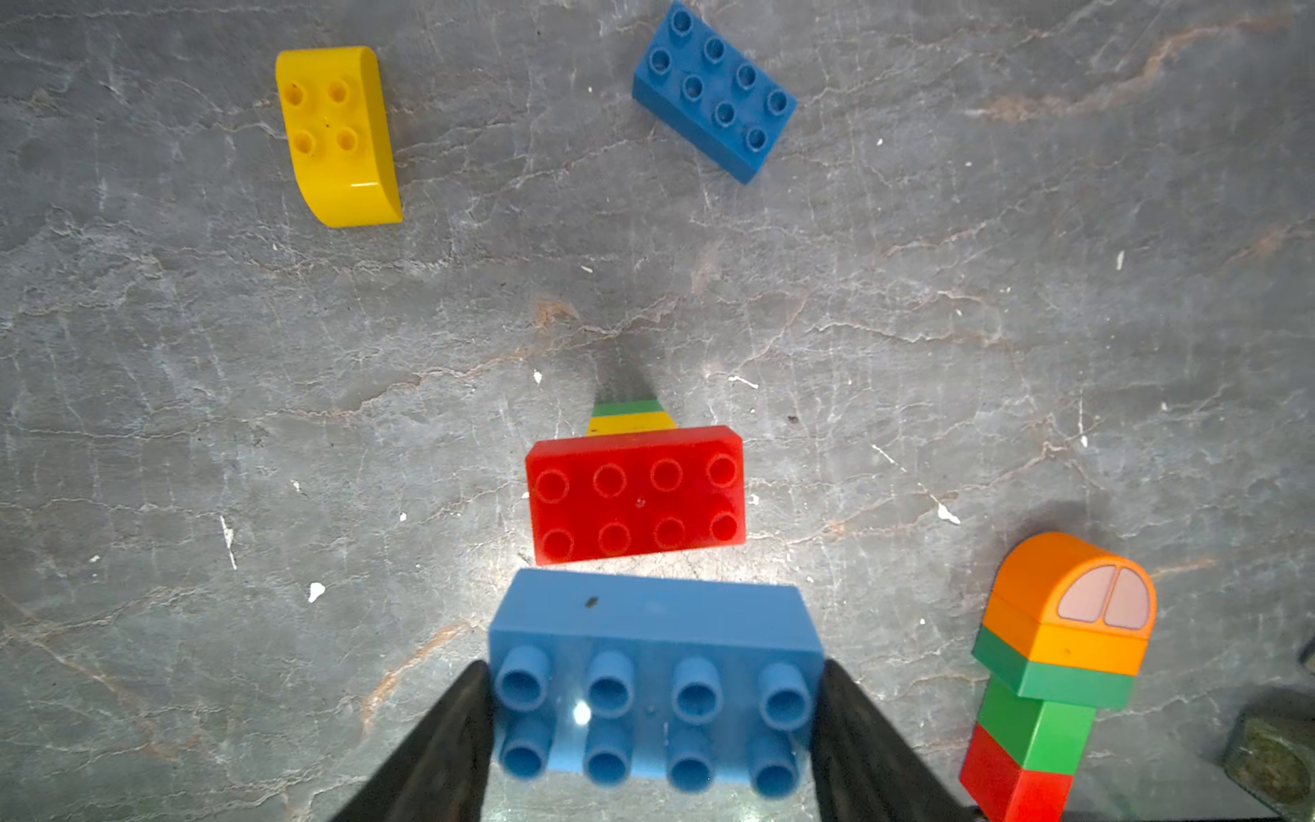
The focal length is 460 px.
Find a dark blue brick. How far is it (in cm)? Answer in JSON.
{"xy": [714, 88], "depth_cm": 19.0}
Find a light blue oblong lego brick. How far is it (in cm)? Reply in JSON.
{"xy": [654, 683], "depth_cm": 8.6}
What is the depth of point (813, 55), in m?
0.210
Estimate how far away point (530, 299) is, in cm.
21.4
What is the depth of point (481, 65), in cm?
19.8
